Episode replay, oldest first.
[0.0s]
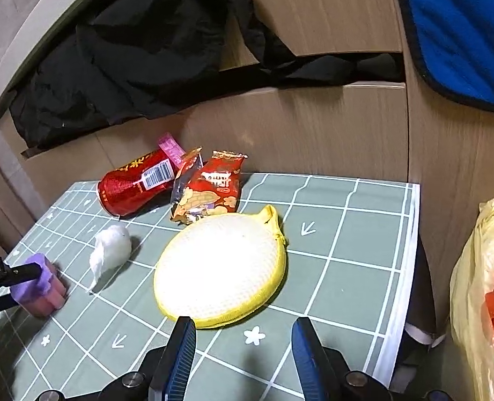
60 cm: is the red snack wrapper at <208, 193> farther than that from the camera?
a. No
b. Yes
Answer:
a.
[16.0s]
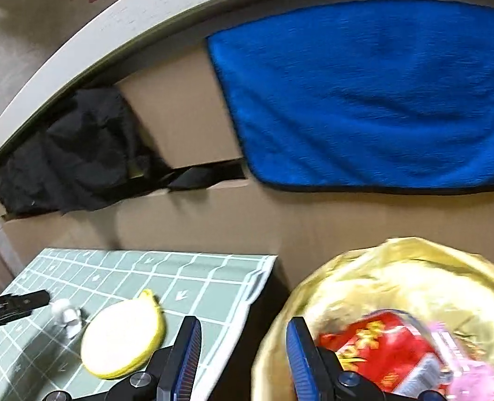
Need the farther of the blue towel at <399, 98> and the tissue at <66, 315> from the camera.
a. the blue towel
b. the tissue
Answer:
b.
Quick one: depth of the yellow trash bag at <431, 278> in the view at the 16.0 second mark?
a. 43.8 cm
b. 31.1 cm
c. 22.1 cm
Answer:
c.
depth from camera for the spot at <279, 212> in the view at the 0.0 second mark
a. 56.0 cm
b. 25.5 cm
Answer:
b.
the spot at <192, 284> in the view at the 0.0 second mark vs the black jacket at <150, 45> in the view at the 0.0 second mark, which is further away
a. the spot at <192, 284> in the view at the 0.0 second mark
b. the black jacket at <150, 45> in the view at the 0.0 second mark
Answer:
b.
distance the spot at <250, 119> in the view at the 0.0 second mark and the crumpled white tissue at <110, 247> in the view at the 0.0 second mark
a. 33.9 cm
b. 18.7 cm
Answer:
b.
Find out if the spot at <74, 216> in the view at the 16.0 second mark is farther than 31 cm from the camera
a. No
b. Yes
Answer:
b.
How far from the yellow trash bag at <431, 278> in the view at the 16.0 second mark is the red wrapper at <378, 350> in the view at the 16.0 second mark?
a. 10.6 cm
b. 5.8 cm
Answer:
a.
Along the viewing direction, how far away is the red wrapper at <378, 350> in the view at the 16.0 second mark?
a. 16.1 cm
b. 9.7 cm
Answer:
a.
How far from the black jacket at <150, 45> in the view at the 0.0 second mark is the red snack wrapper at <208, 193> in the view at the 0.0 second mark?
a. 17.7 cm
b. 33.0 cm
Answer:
a.
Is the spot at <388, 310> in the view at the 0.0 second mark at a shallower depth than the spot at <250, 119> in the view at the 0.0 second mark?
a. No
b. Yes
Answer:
b.
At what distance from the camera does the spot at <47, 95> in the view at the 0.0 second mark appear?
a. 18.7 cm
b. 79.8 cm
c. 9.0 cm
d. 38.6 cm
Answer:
d.
